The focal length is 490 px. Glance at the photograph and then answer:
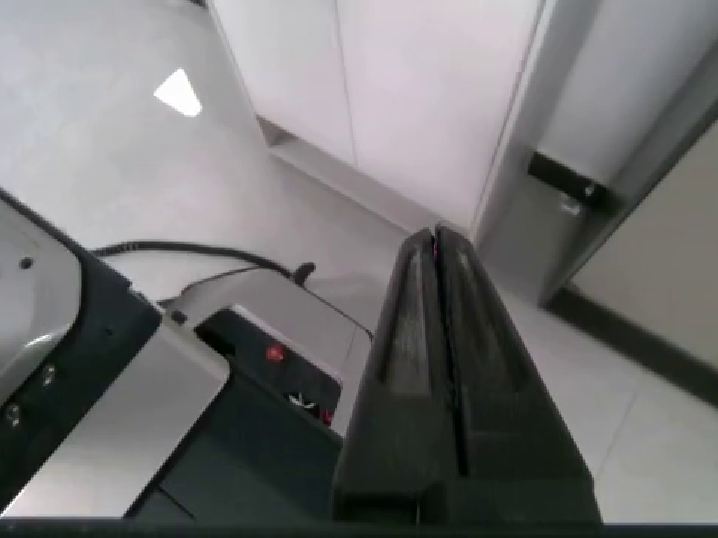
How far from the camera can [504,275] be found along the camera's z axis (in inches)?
34.49

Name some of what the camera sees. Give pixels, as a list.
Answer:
- floor (673, 434)

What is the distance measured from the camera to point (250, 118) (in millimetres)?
1031

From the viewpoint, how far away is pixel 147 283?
3.111ft

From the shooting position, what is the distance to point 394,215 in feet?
3.025

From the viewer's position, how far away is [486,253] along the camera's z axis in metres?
0.898

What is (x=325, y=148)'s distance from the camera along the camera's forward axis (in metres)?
0.838

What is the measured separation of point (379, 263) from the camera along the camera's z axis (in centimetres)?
91.5

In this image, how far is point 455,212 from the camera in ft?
2.578
